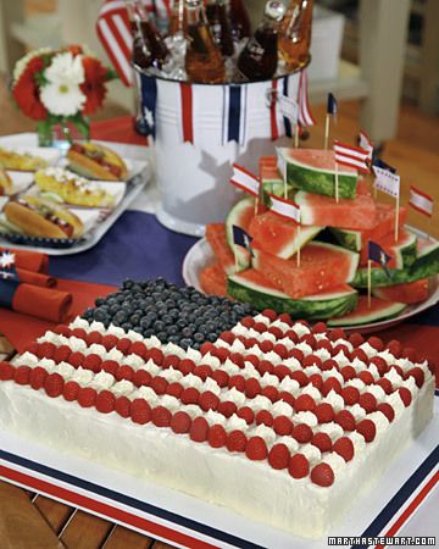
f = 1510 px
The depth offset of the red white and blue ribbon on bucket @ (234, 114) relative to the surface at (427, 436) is 0.4 metres.
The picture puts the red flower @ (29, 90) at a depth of 2.9 metres.
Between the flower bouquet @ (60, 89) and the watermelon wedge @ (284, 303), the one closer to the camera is the watermelon wedge.
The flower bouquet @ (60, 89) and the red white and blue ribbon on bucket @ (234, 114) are 0.5 metres apart.
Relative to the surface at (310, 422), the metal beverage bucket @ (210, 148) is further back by 0.6 metres.
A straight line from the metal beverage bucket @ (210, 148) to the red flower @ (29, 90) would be 0.5 metres long.
